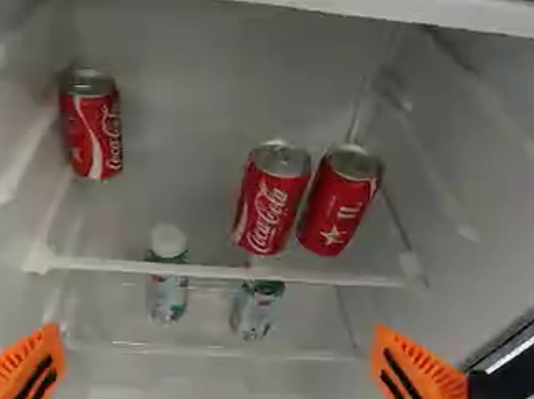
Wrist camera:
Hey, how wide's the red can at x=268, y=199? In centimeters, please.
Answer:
5.5 centimeters
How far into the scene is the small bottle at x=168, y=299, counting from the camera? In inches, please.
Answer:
20.0 inches
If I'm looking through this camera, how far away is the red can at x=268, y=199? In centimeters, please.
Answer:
34.8 centimeters
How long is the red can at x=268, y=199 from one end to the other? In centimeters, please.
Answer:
11.1 centimeters
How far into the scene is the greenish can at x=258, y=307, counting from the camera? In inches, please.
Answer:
19.1 inches
